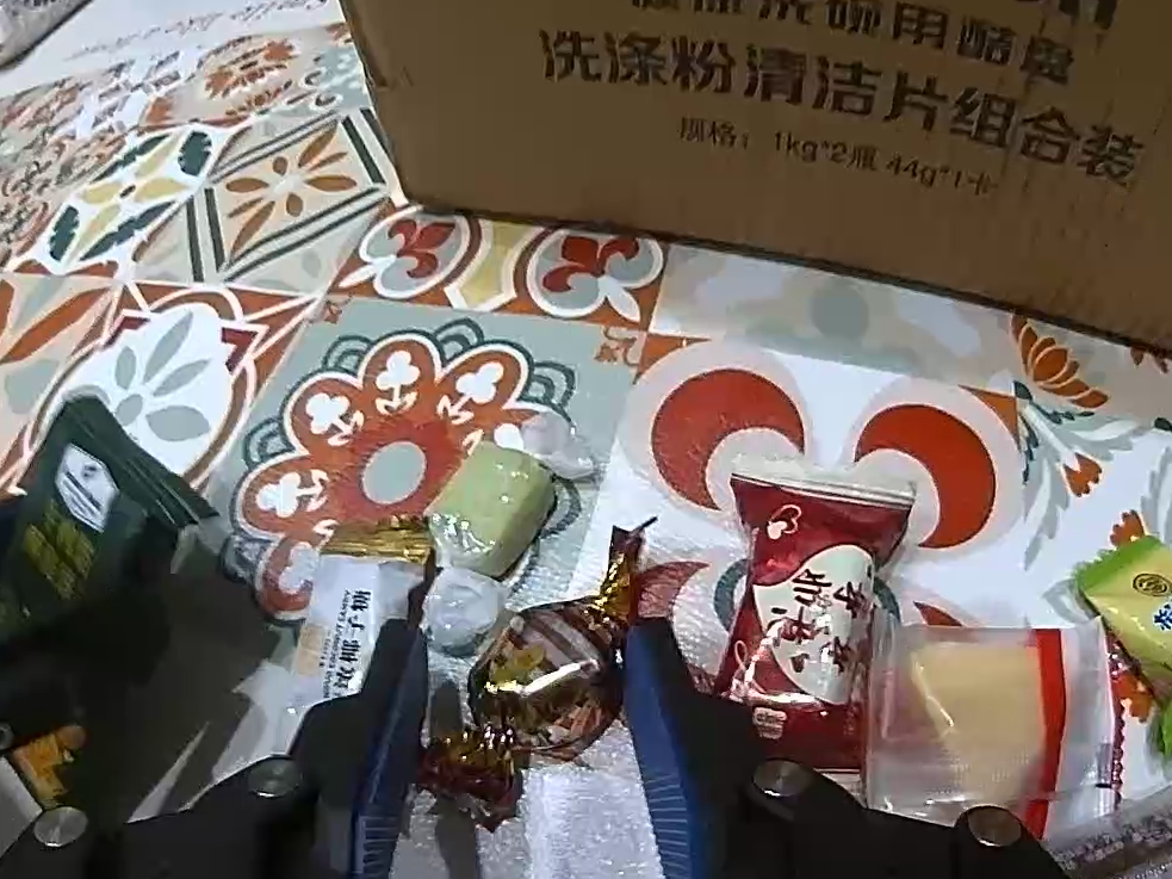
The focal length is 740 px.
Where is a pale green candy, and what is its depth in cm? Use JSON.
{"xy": [490, 511], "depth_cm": 14.0}
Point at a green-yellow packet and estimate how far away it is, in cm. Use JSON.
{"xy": [1140, 586], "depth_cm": 10.7}
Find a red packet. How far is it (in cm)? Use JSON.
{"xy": [822, 532], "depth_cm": 11.9}
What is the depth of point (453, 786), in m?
0.117
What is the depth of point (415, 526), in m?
0.144
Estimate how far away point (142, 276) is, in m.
0.227
